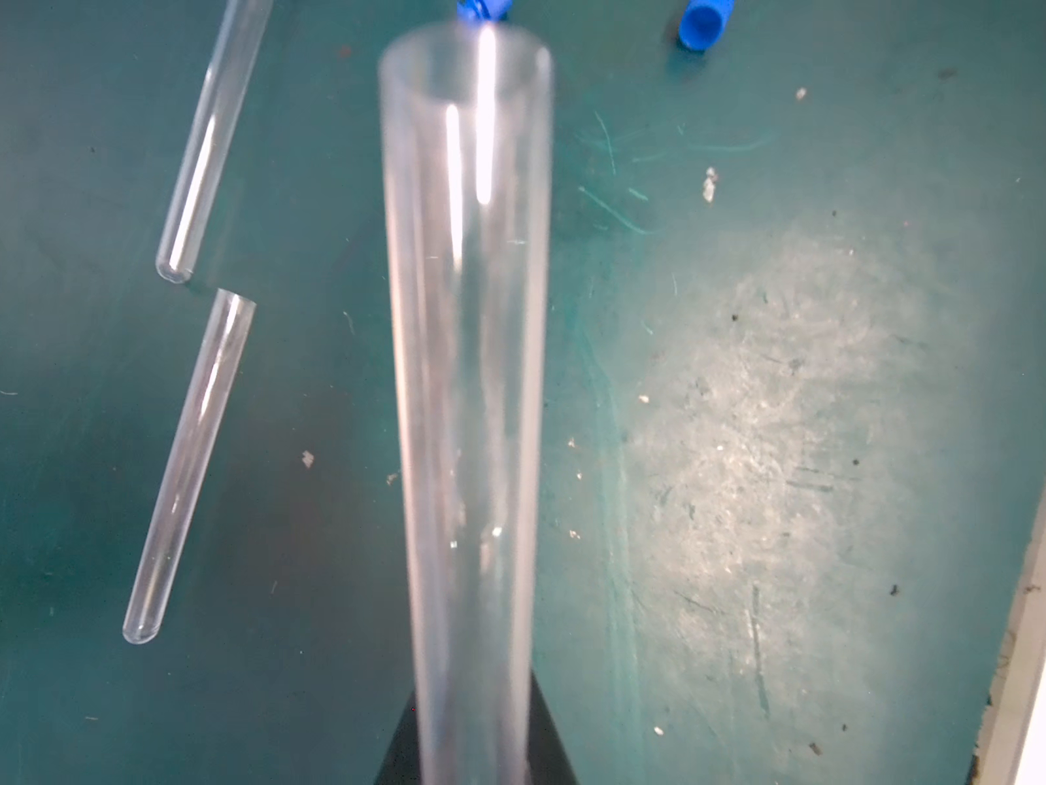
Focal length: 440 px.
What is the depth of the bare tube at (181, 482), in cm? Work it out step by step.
Real size ≈ 15.2 cm
Edge pixels: (133, 643), (237, 295)
Size in pixels = √((237 − 133)² + (643 − 295)²) = 363 px
Depth = focal length × real size ÷ size in pixels = 440 × 15.2 ÷ 363 = 18.4 cm
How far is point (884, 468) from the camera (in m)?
0.153
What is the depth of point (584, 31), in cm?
17.3
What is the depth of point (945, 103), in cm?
15.3
